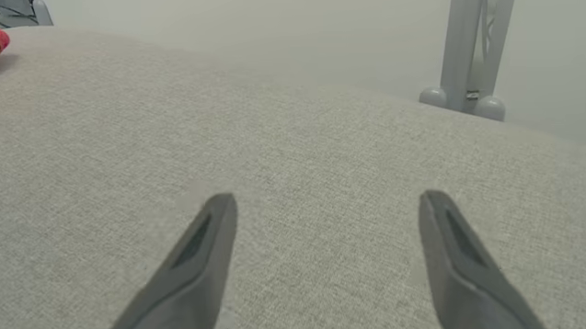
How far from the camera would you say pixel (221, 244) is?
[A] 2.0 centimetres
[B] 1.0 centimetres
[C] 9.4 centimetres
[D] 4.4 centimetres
[C]
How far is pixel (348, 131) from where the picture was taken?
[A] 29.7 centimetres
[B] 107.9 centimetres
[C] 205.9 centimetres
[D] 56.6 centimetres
[A]
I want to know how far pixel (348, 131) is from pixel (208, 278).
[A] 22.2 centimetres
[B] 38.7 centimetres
[A]
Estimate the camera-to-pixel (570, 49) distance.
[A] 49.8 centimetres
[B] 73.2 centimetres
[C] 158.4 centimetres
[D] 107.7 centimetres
[A]
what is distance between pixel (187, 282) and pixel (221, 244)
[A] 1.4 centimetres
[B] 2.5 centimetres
[A]
